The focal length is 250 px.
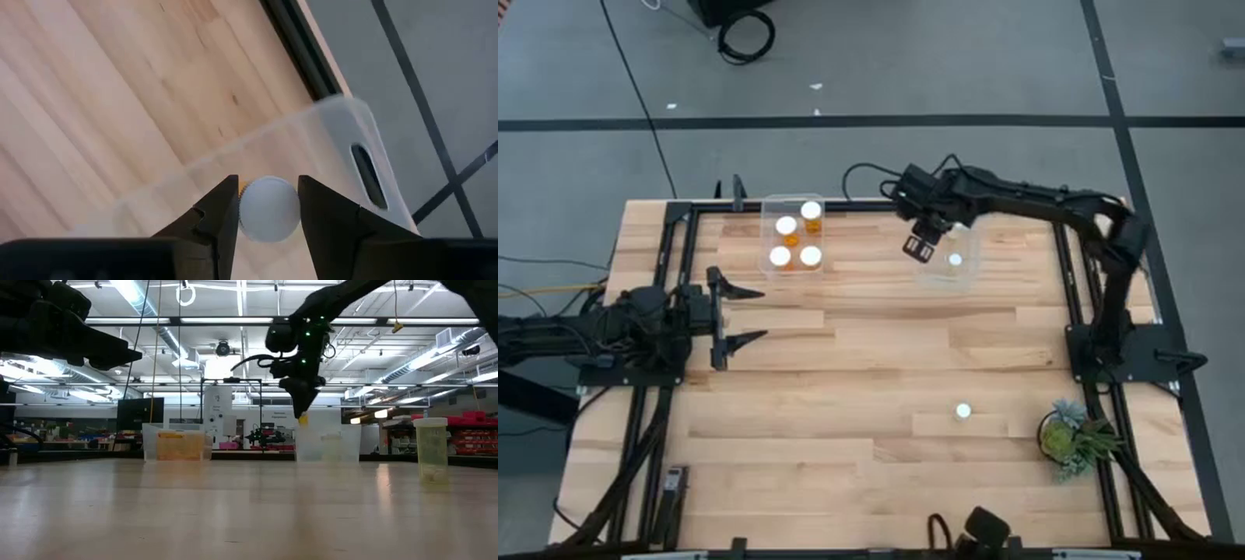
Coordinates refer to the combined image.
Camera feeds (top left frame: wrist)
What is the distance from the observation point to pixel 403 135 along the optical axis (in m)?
1.321

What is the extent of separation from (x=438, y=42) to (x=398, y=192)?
1607 millimetres

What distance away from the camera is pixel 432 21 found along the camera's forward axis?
4.454 ft

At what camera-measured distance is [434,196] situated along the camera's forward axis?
1.404 meters

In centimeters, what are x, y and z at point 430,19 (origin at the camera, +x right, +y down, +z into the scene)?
(97.9, -65.6, 135.1)

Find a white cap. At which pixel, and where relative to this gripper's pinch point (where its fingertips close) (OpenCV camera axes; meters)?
(269, 206), offset (-0.001, 0.009, -0.001)

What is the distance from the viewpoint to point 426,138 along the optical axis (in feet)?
4.510

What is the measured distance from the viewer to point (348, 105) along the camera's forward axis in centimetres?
17.2

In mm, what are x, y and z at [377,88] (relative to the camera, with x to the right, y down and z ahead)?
(650, -267, 1267)

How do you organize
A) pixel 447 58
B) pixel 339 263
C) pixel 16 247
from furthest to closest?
1. pixel 447 58
2. pixel 339 263
3. pixel 16 247

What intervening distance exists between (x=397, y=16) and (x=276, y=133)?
143.0 cm

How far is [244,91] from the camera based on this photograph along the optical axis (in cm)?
22.4

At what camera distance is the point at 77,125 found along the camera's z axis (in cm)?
18.9

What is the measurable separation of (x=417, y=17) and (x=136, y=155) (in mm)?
1631

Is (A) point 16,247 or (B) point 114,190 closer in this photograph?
(A) point 16,247

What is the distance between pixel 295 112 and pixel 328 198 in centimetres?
16.3

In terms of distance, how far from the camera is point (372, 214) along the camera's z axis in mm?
72

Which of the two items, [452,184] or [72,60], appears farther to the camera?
[452,184]
